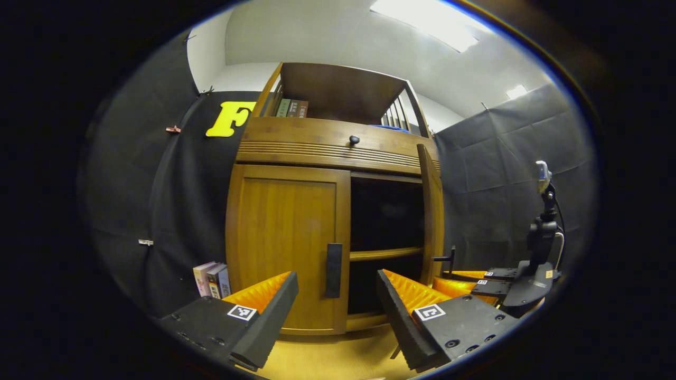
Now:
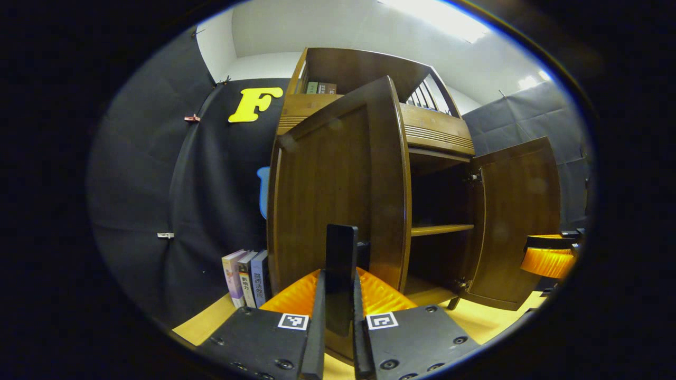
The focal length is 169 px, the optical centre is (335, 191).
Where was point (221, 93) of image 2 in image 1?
[203, 105]
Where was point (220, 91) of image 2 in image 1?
[202, 102]
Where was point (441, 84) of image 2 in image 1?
[414, 101]
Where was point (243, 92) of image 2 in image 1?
[222, 104]
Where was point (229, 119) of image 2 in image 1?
[207, 133]
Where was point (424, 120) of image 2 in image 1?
[385, 143]
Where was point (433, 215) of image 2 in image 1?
[398, 235]
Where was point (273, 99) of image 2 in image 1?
[250, 114]
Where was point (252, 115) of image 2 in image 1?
[228, 130]
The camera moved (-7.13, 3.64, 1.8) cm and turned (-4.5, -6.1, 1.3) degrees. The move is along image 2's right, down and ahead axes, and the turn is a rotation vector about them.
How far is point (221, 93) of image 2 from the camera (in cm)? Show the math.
In image 1: (203, 105)
Lens distortion: too large to triangulate
Estimated depth ≈ 74.3 cm
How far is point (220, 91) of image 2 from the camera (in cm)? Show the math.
In image 1: (202, 102)
Lens distortion: too large to triangulate
Estimated depth ≈ 74.2 cm
